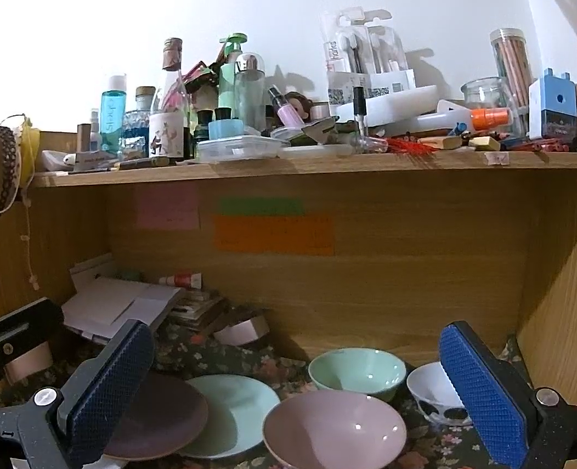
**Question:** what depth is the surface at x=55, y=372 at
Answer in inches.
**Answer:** Around 16.1 in.

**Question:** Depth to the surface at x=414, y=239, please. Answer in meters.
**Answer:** Around 0.492 m.

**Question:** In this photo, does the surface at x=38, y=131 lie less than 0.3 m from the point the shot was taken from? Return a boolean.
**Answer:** False

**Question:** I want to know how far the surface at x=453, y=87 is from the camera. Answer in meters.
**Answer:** It's about 0.447 m away.

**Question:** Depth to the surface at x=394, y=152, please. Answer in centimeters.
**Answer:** 28.4 cm.

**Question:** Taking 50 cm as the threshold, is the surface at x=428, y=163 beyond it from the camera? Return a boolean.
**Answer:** False

